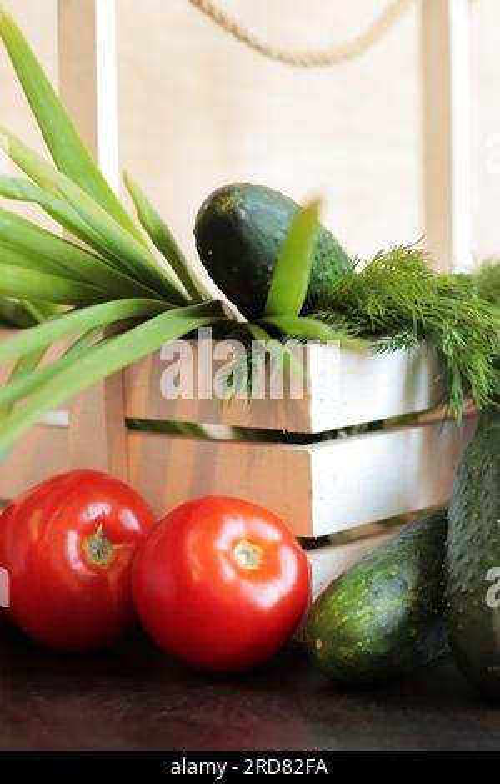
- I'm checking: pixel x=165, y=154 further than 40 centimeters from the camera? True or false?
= true
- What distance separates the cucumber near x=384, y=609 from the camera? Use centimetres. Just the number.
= 68
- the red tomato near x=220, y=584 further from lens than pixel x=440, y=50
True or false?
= false
